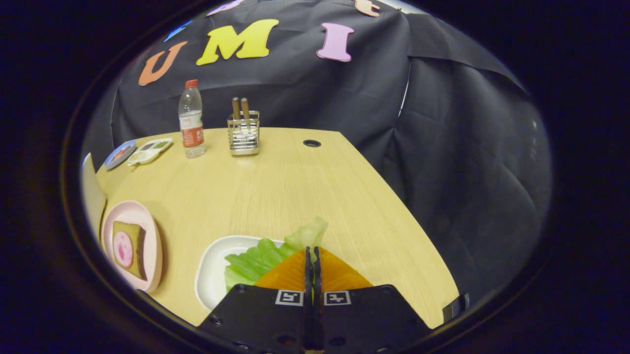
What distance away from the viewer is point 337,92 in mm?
639

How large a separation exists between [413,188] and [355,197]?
1.739 feet

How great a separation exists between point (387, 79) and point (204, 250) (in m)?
0.940

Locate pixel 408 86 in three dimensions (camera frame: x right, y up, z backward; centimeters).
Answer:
(45.5, 54.7, -57.2)

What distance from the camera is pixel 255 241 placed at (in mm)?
172

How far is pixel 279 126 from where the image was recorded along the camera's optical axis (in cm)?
69.6

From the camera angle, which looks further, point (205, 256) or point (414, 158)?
point (414, 158)

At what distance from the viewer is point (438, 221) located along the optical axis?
0.530 m

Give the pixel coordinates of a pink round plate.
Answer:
[133, 214]

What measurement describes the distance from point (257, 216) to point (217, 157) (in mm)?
244

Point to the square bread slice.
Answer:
(135, 235)

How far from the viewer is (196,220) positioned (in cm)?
18.1

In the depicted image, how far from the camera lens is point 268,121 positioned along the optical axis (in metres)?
0.665

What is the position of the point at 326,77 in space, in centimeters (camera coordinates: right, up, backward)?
(3.2, 54.1, -58.0)

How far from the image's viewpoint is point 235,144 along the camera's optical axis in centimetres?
34.5

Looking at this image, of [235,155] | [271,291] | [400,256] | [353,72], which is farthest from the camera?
[353,72]

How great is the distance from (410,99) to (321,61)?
0.471 m

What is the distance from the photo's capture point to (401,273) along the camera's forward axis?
163mm

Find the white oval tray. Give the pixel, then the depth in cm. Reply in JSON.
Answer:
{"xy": [211, 275], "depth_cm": 11.7}

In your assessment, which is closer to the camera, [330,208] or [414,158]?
[330,208]
